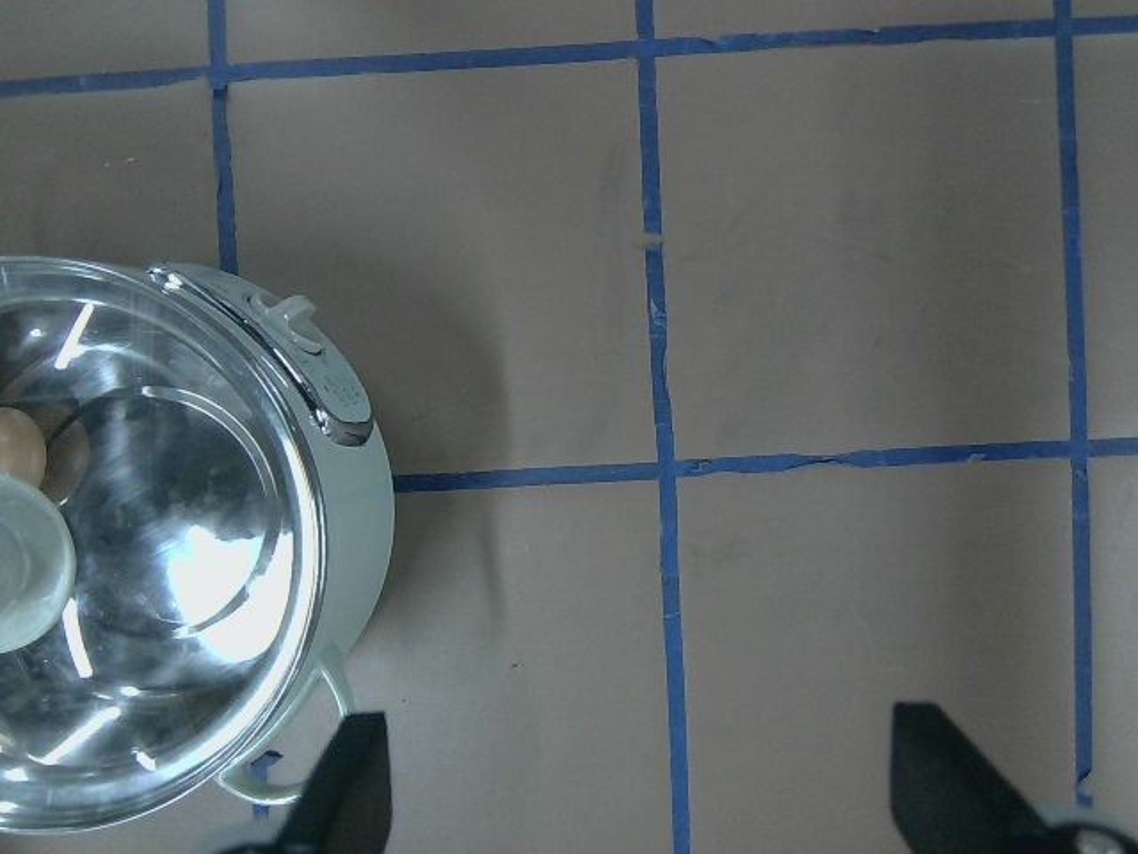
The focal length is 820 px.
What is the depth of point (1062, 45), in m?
0.456
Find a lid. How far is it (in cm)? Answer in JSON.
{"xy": [160, 570], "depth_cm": 43.2}
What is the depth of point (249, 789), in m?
0.339
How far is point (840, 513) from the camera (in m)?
0.467
